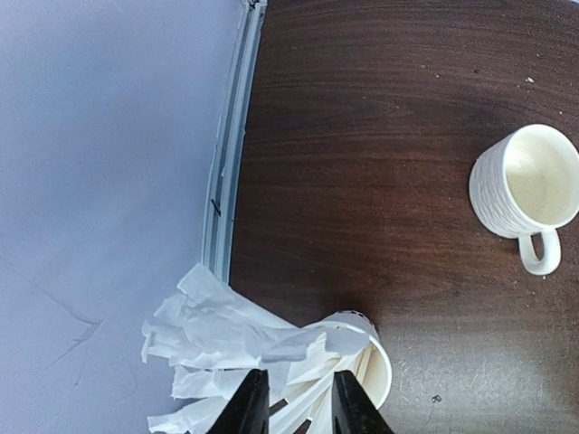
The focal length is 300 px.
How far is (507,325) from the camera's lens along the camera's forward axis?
0.27 metres

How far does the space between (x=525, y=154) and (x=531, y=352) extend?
219 millimetres

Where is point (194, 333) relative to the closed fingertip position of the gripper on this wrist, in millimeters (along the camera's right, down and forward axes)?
(-46, -6, 31)

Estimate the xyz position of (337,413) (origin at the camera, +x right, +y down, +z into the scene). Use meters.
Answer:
(0.011, 0.051, 0.071)

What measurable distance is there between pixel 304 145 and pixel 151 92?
184mm

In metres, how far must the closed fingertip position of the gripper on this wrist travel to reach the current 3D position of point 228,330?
0.05

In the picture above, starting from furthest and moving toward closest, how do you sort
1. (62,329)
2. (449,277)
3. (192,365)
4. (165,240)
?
(165,240), (449,277), (62,329), (192,365)

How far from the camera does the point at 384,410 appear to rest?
29.4 centimetres

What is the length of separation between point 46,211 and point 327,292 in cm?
28.2

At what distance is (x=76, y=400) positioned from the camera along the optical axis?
202 mm

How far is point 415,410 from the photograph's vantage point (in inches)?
11.18

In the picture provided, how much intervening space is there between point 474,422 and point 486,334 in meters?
0.11

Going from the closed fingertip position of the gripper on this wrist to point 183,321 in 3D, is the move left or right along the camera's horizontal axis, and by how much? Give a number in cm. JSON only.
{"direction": "left", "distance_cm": 5.2}

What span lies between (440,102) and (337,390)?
329 mm

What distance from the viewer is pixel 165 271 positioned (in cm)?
34.1

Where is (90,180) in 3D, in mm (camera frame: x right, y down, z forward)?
(-185, -41, 227)

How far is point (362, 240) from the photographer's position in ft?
1.04

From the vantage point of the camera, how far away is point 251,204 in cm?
35.5

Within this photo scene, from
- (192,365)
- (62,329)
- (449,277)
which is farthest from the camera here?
(449,277)

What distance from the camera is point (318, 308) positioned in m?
0.32

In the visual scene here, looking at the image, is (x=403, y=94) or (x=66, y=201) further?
(x=403, y=94)

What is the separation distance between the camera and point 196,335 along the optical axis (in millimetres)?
123

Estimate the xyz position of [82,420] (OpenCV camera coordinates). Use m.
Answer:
(-0.210, 0.190, 0.204)

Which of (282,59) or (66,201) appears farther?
(282,59)

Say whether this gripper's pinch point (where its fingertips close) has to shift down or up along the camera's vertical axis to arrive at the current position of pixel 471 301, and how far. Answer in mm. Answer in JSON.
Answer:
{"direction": "down", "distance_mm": 27}

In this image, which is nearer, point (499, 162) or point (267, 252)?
point (499, 162)

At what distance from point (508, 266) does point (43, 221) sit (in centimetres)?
43.8
